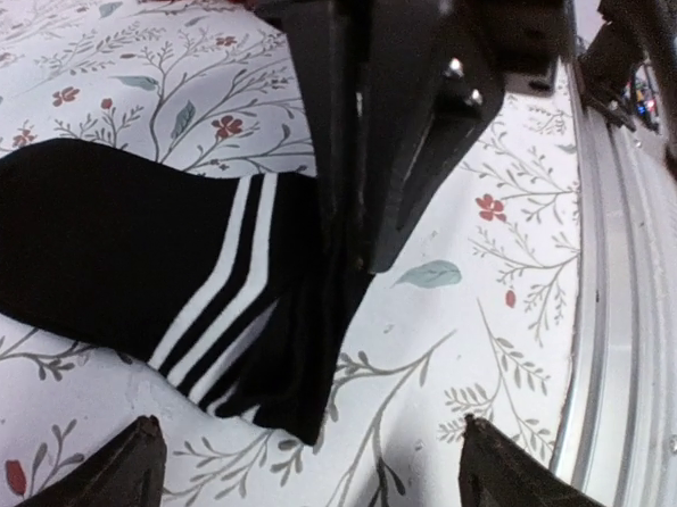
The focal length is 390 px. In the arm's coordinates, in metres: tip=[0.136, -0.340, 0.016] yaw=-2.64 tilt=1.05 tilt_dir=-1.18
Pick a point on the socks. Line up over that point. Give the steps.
Socks: at (97, 241)
Where the gripper would land: (302, 446)
Gap right in the picture ≈ -0.074 m
Gap up in the picture ≈ 0.060 m
Picture right, in the arm's axes = (cos(yaw), sin(yaw)) = (cos(-2.64), sin(-2.64)) = (-0.877, -0.481)
Picture up, in the arm's axes = (-sin(yaw), cos(yaw)) = (0.481, -0.877)
Move = gap right × picture right + gap up × picture up = -0.074 × (-0.877, -0.481) + 0.060 × (0.481, -0.877) = (0.094, -0.017) m
Target = tip + move = (0.136, -0.340) + (0.094, -0.017) = (0.230, -0.357) m
Distance to move = √(0.094² + (-0.017)²) = 0.096 m
Lined up before moving (within 0.02 m)? 0.096 ≥ 0.02, so no
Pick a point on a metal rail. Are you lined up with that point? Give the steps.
Metal rail: at (609, 265)
Where the gripper would land: (302, 446)
Gap right in the picture ≈ 0.171 m
Gap up in the picture ≈ 0.079 m
Picture right, in the arm's axes = (cos(yaw), sin(yaw)) = (cos(-2.64), sin(-2.64)) = (-0.877, -0.481)
Picture up, in the arm's axes = (-sin(yaw), cos(yaw)) = (0.481, -0.877)
Move = gap right × picture right + gap up × picture up = 0.171 × (-0.877, -0.481) + 0.079 × (0.481, -0.877) = (-0.112, -0.152) m
Target = tip + move = (0.136, -0.340) + (-0.112, -0.152) = (0.024, -0.492) m
Distance to move = √((-0.112)² + (-0.152)²) = 0.189 m
Lined up (within 0.02 m)? 0.189 ≥ 0.02, so no
